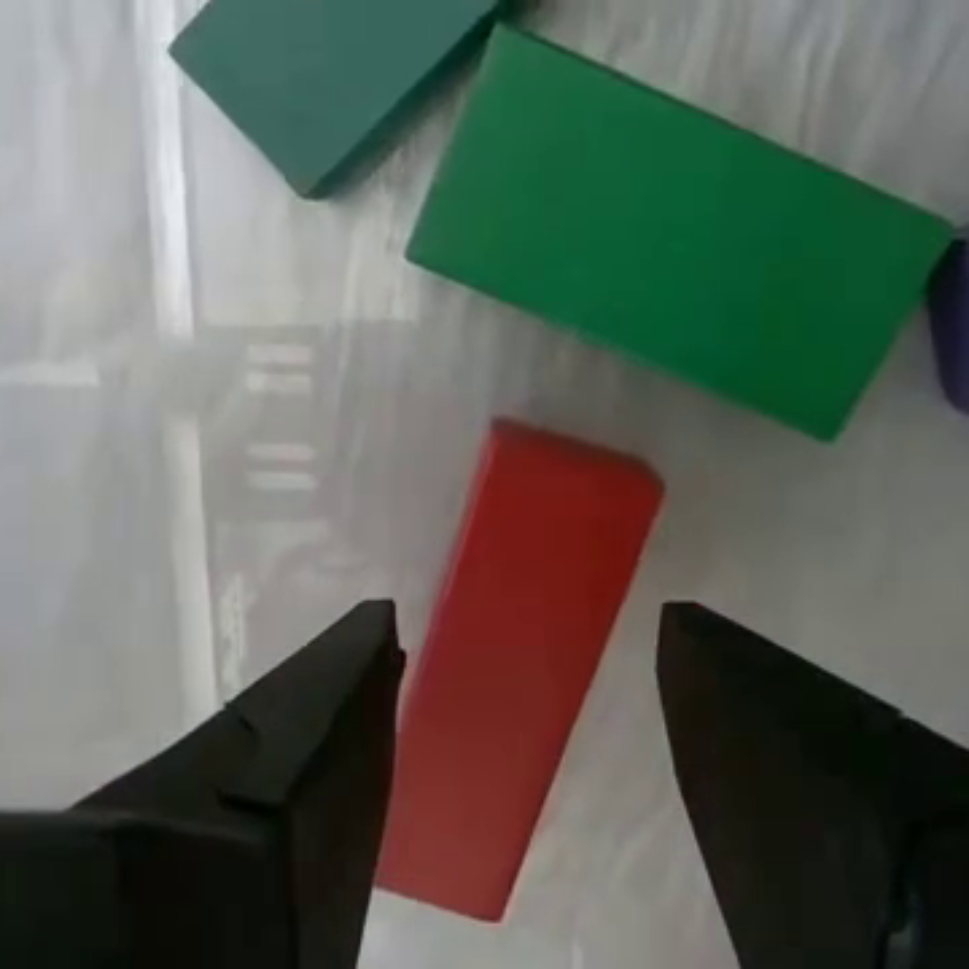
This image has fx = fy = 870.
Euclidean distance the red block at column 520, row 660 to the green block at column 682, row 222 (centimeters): 6.4
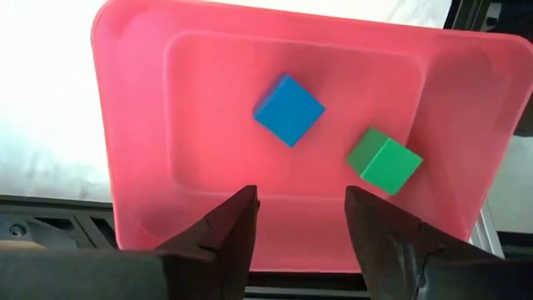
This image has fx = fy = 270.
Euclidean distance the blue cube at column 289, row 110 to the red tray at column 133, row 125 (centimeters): 8.4
